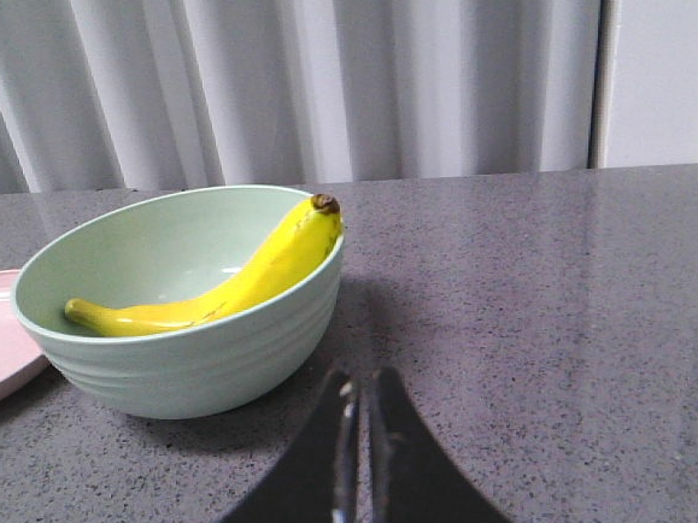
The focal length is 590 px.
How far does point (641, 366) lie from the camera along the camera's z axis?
36.3 centimetres

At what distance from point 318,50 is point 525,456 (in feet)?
1.612

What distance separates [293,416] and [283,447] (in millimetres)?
25

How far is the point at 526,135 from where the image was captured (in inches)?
26.29

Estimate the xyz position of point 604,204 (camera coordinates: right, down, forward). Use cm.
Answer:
(24.9, -5.6, 57.3)

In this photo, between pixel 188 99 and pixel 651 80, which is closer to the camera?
pixel 651 80

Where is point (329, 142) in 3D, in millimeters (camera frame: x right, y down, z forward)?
(-23, -142, 703)

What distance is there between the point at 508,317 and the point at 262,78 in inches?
16.70

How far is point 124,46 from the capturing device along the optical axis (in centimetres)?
68.9

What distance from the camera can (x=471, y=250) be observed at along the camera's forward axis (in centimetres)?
52.2

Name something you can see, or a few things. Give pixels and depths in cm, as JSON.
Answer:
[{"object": "bowl", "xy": [186, 358], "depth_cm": 28.9}]

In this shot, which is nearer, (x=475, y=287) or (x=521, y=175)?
(x=475, y=287)

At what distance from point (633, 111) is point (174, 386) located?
1.790 ft

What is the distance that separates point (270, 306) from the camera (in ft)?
0.969

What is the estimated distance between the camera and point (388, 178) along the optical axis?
0.721 meters

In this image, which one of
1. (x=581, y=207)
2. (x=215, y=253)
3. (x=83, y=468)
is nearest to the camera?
(x=83, y=468)

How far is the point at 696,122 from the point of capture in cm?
61.1

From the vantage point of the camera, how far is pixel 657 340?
1.259 feet
